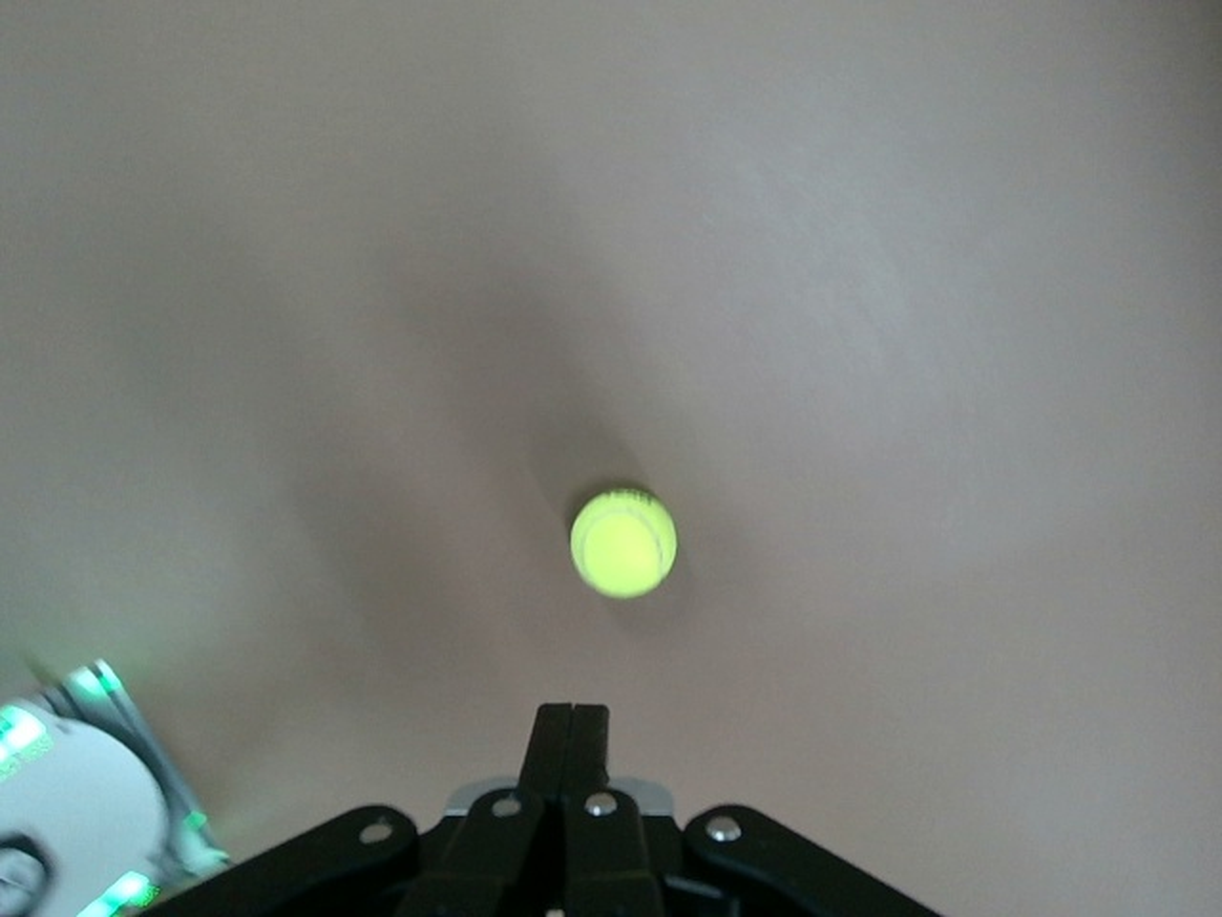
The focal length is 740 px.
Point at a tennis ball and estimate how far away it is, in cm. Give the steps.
Pixel: (623, 547)
Endpoints: (623, 488), (623, 598)
Span in the image = 598 - 488 = 110 px
Physical span: about 6.7 cm
Depth = focal length * physical span / span in the image = 740 * 6.7 / 110 = 45.1 cm
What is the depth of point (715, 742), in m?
0.507
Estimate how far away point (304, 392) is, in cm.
47.5
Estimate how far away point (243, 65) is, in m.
0.429
